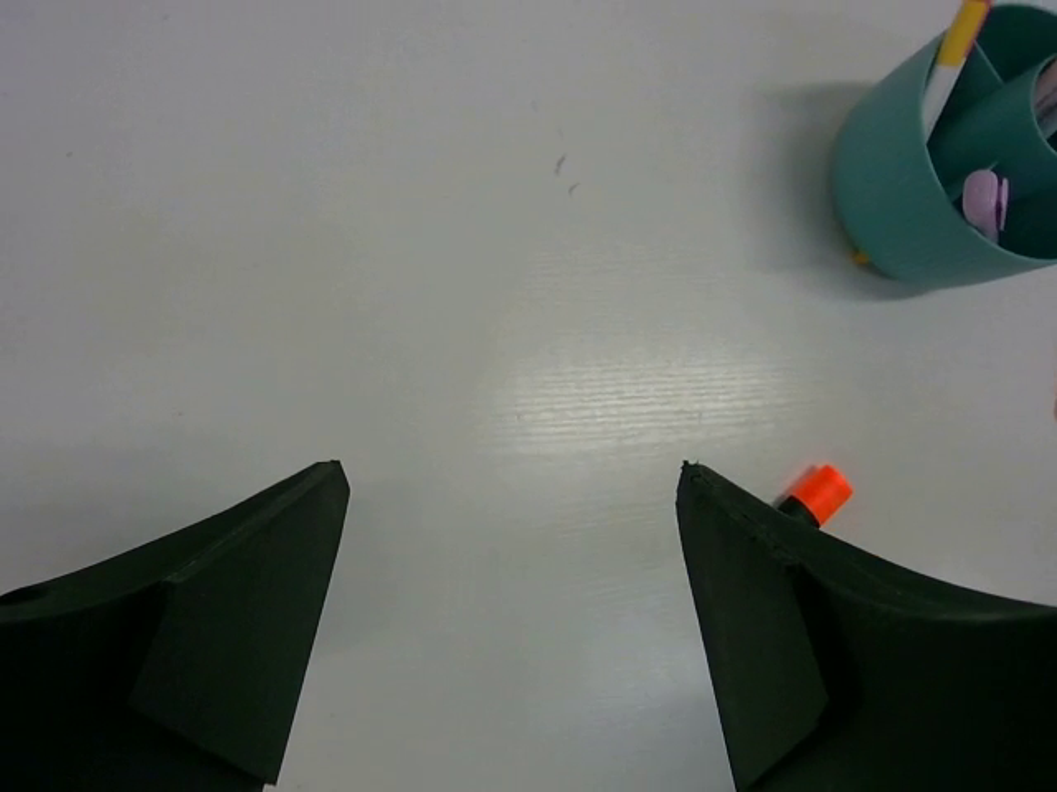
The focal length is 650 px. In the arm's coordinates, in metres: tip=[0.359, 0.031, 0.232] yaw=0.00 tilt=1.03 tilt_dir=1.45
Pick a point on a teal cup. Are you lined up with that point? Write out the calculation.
Teal cup: at (897, 210)
Going straight down, the gripper lands at: (446, 484)
Error right in the image: about 0.254 m
Error up in the image: about 0.155 m
Image right, in the arm's axes = (cos(yaw), sin(yaw)) = (cos(0.00), sin(0.00)) = (1.000, 0.000)
Image up, in the arm's axes = (-sin(yaw), cos(yaw)) = (0.000, 1.000)
Move = error right * image right + error up * image up = 0.254 * (1.000, 0.000) + 0.155 * (0.000, 1.000) = (0.254, 0.155) m
Target = tip + move = (0.359, 0.031) + (0.254, 0.155) = (0.613, 0.186) m
Distance to move = sqrt(0.254^2 + 0.155^2) = 0.298 m
Lined up (within 0.02 m)? 0.298 >= 0.02, so no
